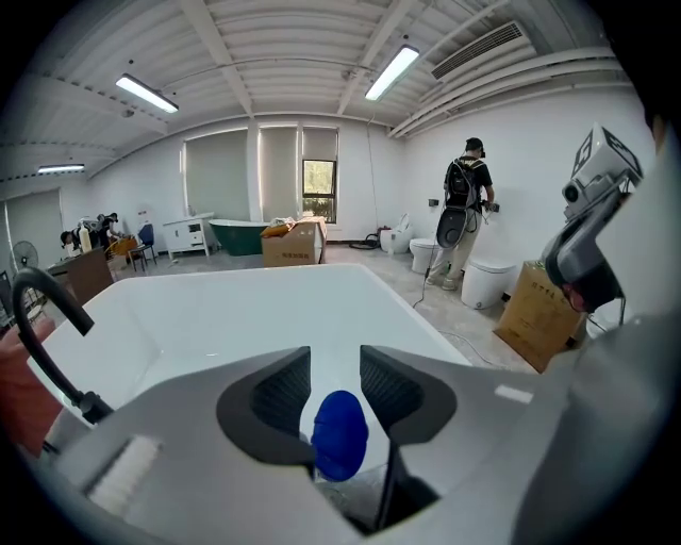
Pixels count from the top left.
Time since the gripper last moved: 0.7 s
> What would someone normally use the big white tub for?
Taking a bath
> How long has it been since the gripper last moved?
0.7 seconds
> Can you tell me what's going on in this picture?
A gripper with dark jaws is over a white tub in a bright room with cardboard boxes, toilets and a few people in the background.
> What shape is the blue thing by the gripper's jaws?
Rounded, roughly oval
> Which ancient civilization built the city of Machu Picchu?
The Inca
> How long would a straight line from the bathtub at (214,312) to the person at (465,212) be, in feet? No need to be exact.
Just about 7 feet.
